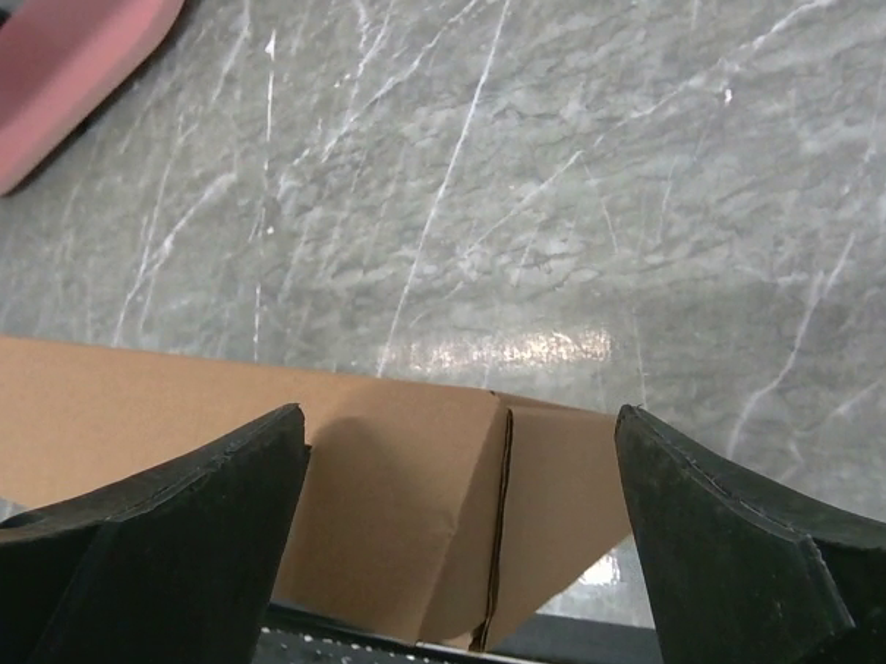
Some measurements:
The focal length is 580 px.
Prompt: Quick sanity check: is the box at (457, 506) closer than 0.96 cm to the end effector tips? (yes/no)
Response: No.

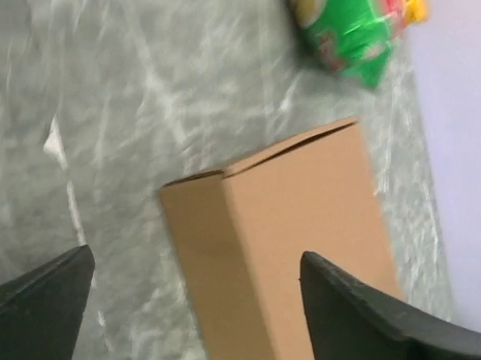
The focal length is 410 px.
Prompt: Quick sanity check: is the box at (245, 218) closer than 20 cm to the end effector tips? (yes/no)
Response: Yes.

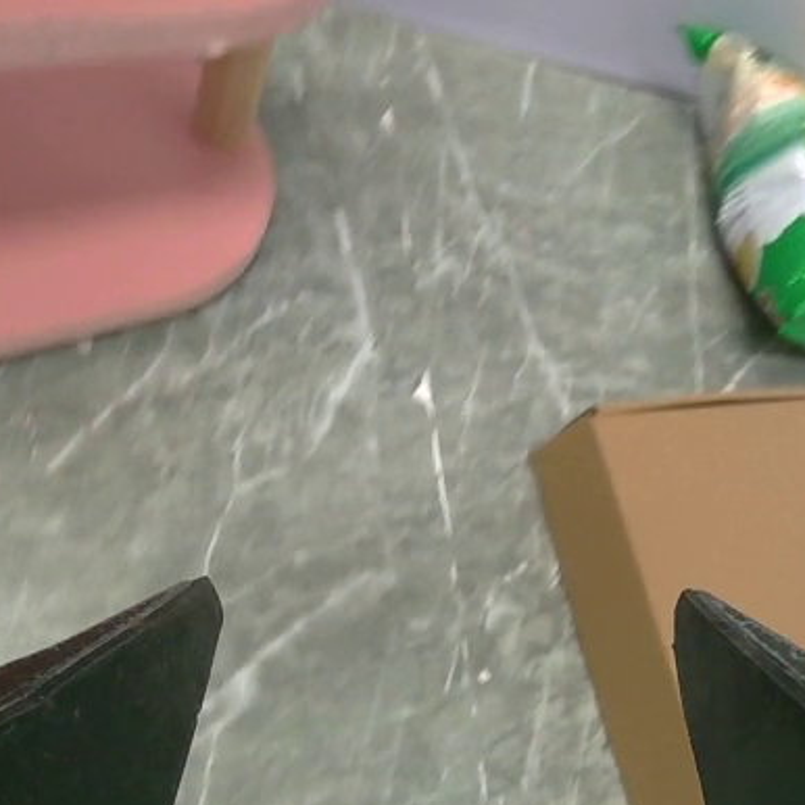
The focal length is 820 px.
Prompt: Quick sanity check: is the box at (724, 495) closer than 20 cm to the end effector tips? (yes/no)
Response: No.

